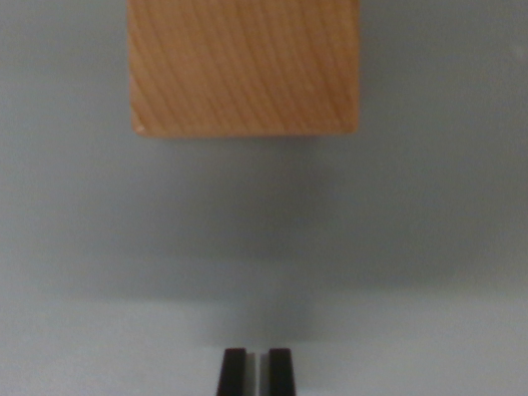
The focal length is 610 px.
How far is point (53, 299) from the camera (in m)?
0.158
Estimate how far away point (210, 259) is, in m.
0.160
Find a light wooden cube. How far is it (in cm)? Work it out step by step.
Position in the image: (242, 19)
Edge pixels: (127, 26), (358, 26)
Size in the image = 358 - 127 = 231 px
Real size: about 4.3 cm
Depth = focal length * real size / size in the image = 610 * 4.3 / 231 = 11.4 cm
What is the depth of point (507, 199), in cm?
16.4
